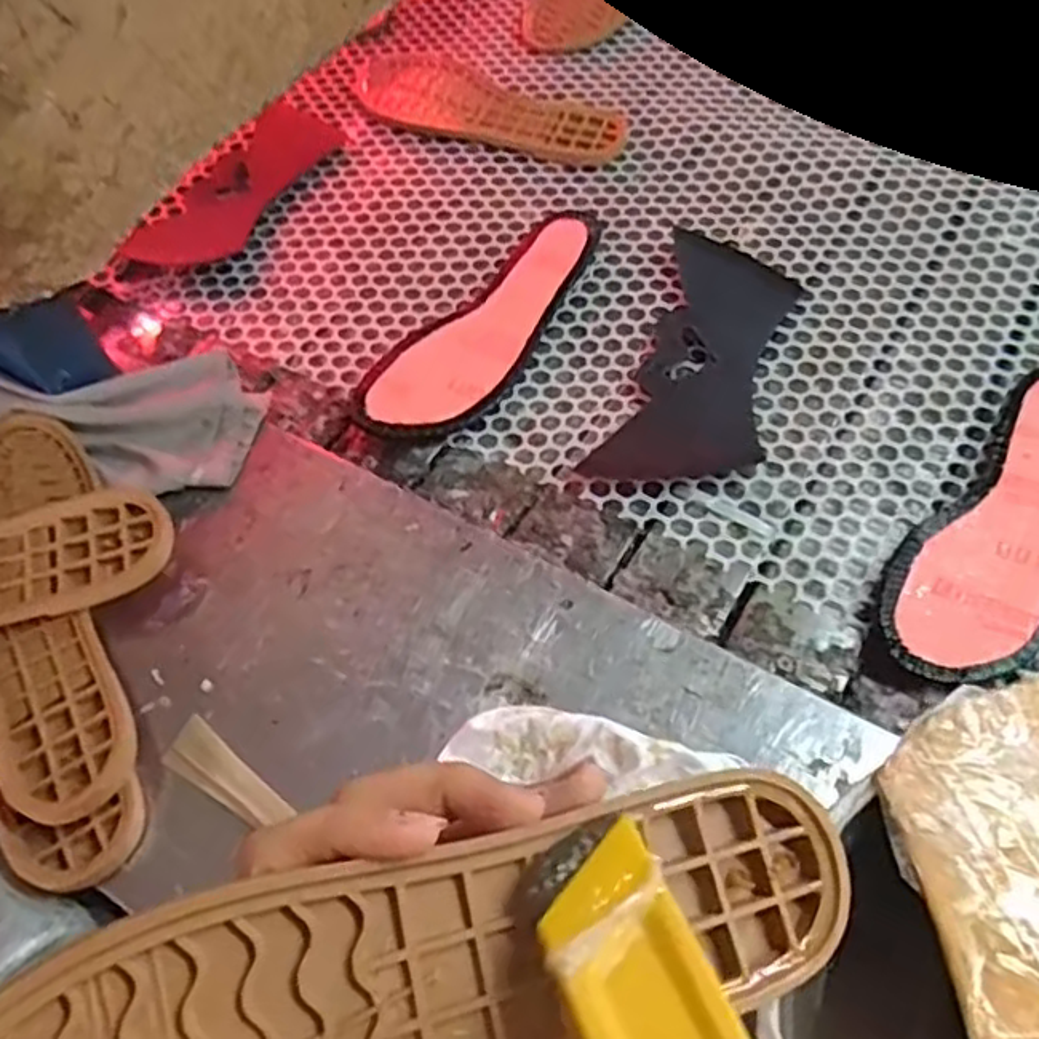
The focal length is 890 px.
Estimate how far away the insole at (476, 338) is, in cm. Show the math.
Opposite edges: (362, 426), (598, 225)
Actual span ≈ 20.4 cm
Apparent span = sqrt((598 - 362)^2 + (426 - 225)^2) = 310 px
Distance from the camera = focal length * actual span / apparent span = 890 * 20.4 / 310 = 58.6 cm
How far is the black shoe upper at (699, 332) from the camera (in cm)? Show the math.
Opposite edges: (722, 242), (622, 482)
Actual span ≈ 16.4 cm
Apparent span = sqrt((722 - 622)^2 + (482 - 242)^2) = 260 px
Distance from the camera = focal length * actual span / apparent span = 890 * 16.4 / 260 = 56.1 cm
